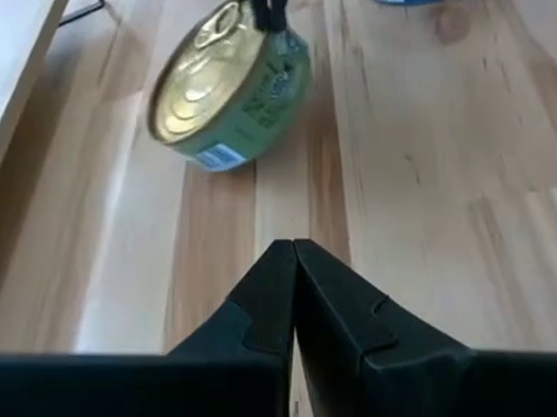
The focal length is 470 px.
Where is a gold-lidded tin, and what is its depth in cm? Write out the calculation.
Position in the image: (221, 89)
Edges: (183, 152), (273, 32)
Span in pixels = √((273 − 183)² + (152 − 32)²) = 150 px
Real span ≈ 6.7 cm
Depth = focal length × real span ÷ span in pixels = 470 × 6.7 ÷ 150 = 21.0 cm
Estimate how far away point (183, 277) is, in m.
0.222
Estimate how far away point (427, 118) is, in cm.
21.5
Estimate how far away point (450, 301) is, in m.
0.167
